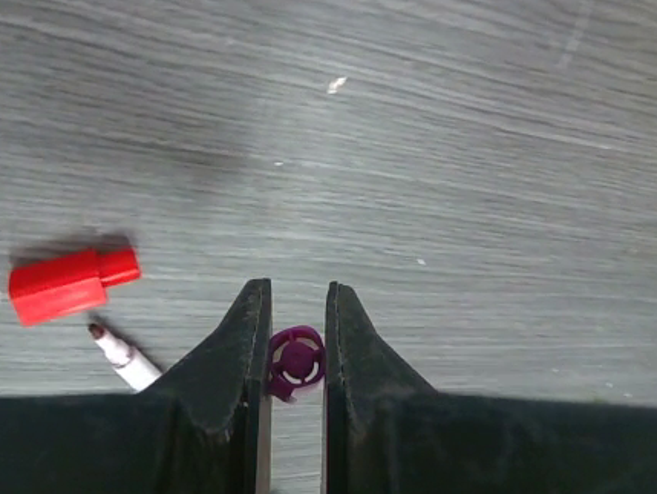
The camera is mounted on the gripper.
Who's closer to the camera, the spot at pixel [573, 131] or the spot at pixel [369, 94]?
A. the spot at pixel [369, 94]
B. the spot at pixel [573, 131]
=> A. the spot at pixel [369, 94]
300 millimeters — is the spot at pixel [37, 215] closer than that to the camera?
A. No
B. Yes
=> B. Yes
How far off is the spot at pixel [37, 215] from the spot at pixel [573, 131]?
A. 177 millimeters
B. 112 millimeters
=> A. 177 millimeters
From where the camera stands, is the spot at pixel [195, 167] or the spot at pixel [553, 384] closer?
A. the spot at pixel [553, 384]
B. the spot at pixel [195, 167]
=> B. the spot at pixel [195, 167]
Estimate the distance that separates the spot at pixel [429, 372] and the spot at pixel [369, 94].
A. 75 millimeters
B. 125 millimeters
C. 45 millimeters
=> B. 125 millimeters
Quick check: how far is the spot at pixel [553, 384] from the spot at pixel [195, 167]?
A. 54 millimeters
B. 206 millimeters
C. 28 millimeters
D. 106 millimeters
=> B. 206 millimeters
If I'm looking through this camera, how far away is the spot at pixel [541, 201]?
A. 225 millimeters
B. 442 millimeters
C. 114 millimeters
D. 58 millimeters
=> A. 225 millimeters
